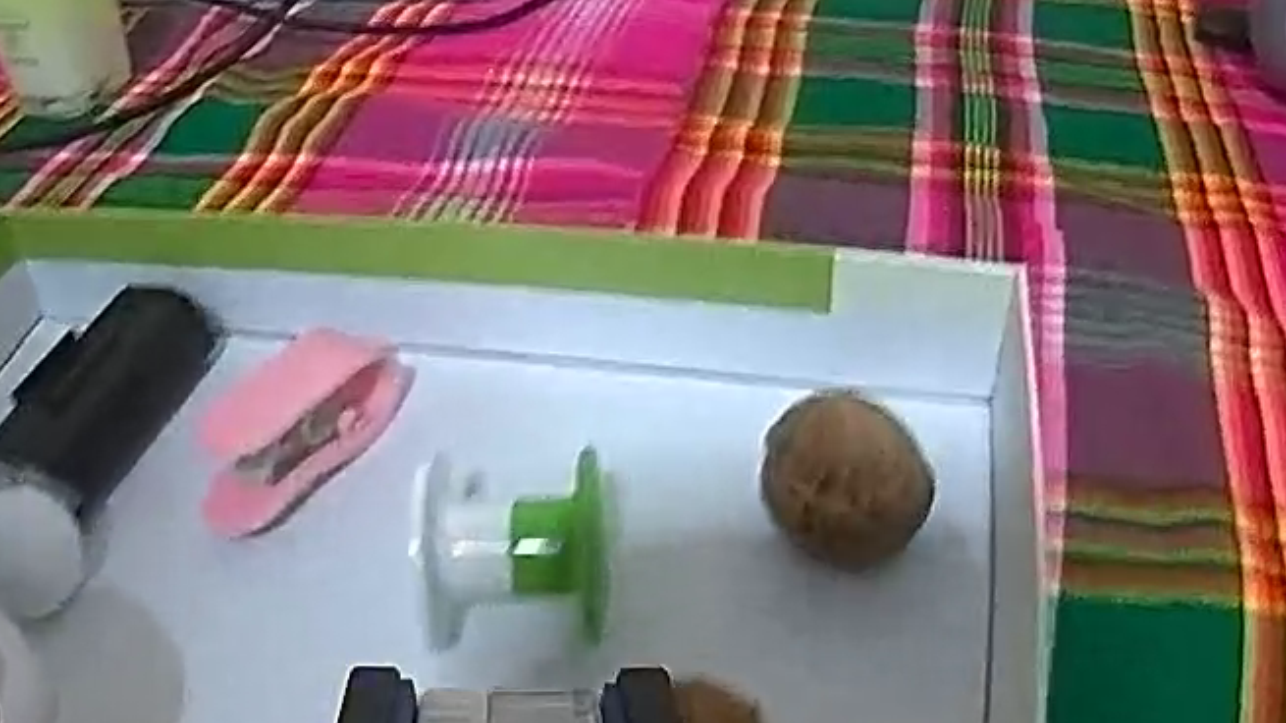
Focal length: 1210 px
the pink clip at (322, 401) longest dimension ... 0.05 m
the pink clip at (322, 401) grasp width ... 0.03 m
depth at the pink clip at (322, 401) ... 0.23 m
